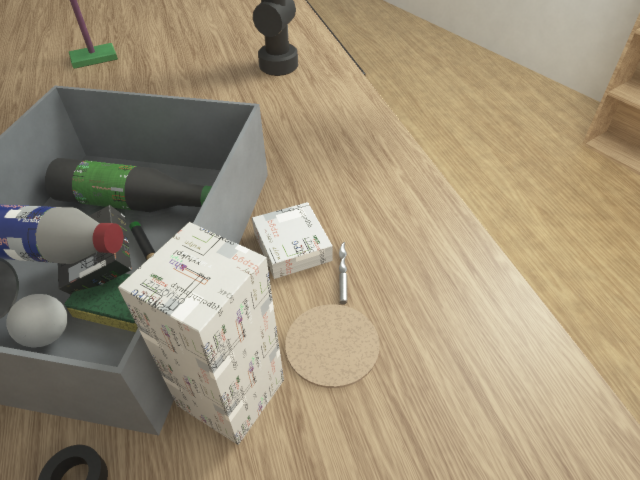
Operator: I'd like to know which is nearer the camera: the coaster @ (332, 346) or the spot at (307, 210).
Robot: Weighing the coaster @ (332, 346) against the spot at (307, 210) for camera distance, the nearer is the coaster @ (332, 346).
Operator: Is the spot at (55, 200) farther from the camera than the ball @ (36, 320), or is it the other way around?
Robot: Of the spot at (55, 200) and the ball @ (36, 320), the more remote from the camera is the spot at (55, 200).
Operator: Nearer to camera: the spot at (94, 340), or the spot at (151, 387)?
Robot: Of the spot at (94, 340) and the spot at (151, 387), nearest the camera position is the spot at (151, 387).
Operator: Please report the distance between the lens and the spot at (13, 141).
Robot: The camera sees the spot at (13, 141) at a depth of 0.64 meters.
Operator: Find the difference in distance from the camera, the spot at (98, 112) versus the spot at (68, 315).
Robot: The depth of the spot at (98, 112) exceeds that of the spot at (68, 315) by 0.14 meters.
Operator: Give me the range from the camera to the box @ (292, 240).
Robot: The photo places the box @ (292, 240) at a depth of 0.61 meters.
